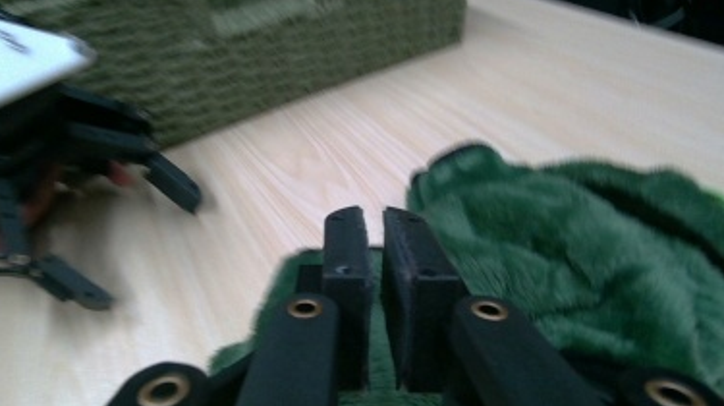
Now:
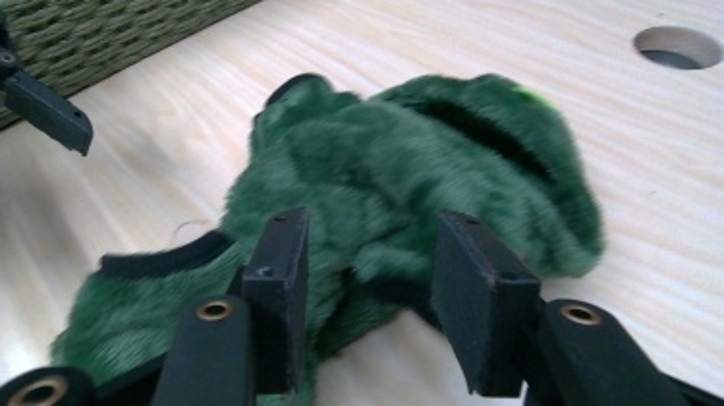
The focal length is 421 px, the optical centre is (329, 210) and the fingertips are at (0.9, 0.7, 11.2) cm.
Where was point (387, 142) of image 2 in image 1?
[584, 218]
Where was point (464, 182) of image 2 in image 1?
[674, 275]
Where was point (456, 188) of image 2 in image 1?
[669, 280]
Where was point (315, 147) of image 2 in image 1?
[499, 211]
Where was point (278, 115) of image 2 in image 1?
[446, 174]
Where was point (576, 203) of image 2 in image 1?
out of view
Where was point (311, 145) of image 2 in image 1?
[494, 208]
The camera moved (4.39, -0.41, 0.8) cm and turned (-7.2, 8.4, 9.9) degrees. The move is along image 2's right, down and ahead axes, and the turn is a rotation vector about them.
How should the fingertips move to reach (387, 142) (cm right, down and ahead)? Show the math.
Match in image 1: (584, 218)
Lens distortion: small
With the camera's turn undone = (584, 218) rotated by (7.2, -8.4, -9.9) degrees = (502, 130)
Shift in x = 502 − 387 = 115 px
Pixels from centre = 502 − 329 = 173 px
Depth = (focal length × move right − pixels from centre × move ahead) ÷ shift = (421 × 4.39 − 173 × 0.8) ÷ 115 = (1848.19 − 138.4) ÷ 115 = 1709.79 ÷ 115 = 14.9 cm
Right of the camera = (x − centre x) × depth ÷ focal length = (387 − 329) × 14.9 ÷ 421 = 2.1 cm
Down from the camera = (y − centre y) × depth ÷ focal length = (142 − 210) × 14.9 ÷ 421 = -2.4 cm
Offset = (right, down, depth) − fingertips = (2.1, -2.4, 14.9) − (0.9, 0.7, 11.2) = (1.2, -3.1, 3.7) cm
Would closing now pinch that exact spot? no
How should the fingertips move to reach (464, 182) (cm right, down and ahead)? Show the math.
Match in image 1: (674, 275)
Lens distortion: small
With the camera's turn undone = (674, 275) rotated by (7.2, -8.4, -9.9) degrees = (582, 169)
Shift in x = 582 − 464 = 118 px
Pixels from centre = 582 − 329 = 253 px
Depth = (focal length × move right − pixels from centre × move ahead) ÷ shift = (421 × 4.39 − 253 × 0.8) ÷ 118 = (1848.19 − 202.4) ÷ 118 = 1645.79 ÷ 118 = 13.9 cm
Right of the camera = (x − centre x) × depth ÷ focal length = (464 − 329) × 13.9 ÷ 421 = 4.5 cm
Down from the camera = (y − centre y) × depth ÷ focal length = (182 − 210) × 13.9 ÷ 421 = -0.9 cm
Offset = (right, down, depth) − fingertips = (4.5, -0.9, 13.9) − (0.9, 0.7, 11.2) = (3.6, -1.6, 2.7) cm
Would closing now pinch that exact spot? no
